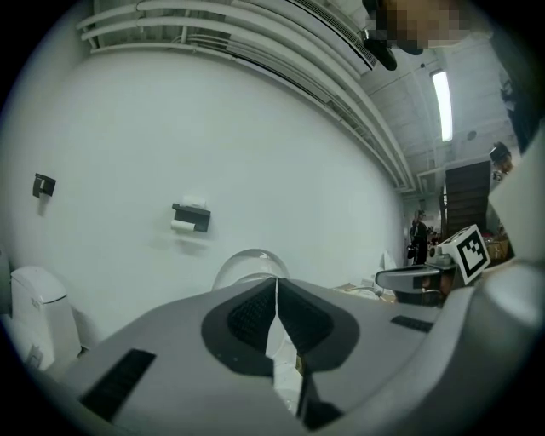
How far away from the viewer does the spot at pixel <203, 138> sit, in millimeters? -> 611 mm
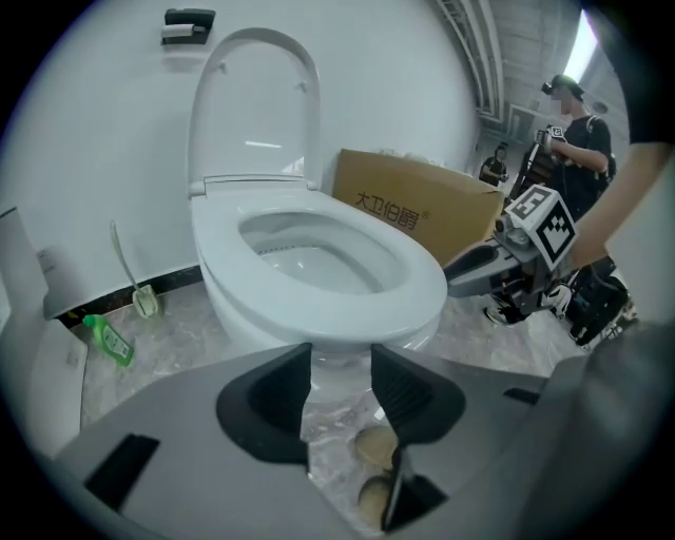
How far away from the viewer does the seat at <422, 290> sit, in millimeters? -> 146 mm
